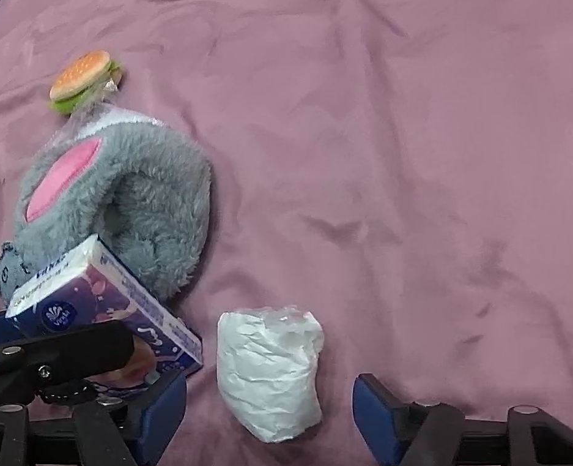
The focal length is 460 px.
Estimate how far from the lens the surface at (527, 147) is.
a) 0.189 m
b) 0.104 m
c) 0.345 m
a)
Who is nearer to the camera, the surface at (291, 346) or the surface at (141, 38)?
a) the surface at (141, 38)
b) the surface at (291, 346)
b)
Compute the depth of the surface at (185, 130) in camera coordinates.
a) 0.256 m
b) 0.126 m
a)
